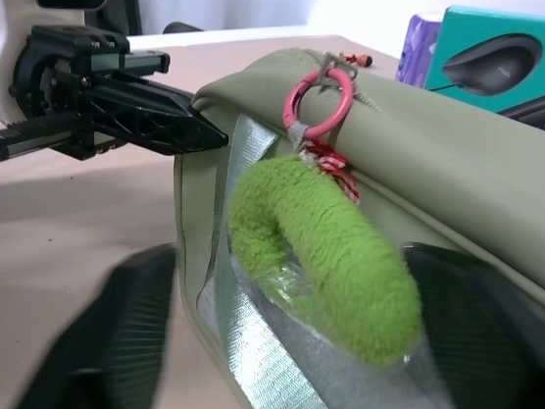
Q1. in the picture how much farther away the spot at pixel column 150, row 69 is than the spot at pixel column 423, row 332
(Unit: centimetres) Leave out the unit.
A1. 14.1

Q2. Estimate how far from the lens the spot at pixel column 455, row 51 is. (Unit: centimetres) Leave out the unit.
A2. 33.8

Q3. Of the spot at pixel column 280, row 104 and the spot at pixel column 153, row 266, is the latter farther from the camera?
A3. No

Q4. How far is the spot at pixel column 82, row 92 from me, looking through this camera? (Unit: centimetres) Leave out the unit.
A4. 18.0

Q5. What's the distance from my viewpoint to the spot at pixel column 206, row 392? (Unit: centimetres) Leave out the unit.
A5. 20.6

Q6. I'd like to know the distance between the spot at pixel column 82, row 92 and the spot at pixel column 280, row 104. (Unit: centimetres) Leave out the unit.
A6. 10.5

